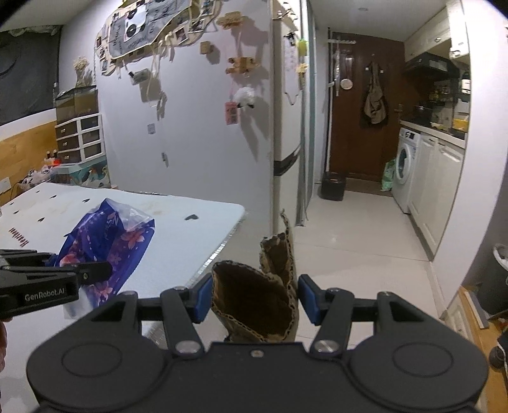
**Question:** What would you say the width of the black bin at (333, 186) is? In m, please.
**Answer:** 0.25 metres.

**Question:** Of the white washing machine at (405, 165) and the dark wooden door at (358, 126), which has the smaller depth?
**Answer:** The white washing machine.

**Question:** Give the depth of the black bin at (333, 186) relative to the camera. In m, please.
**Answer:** 2.31 metres.

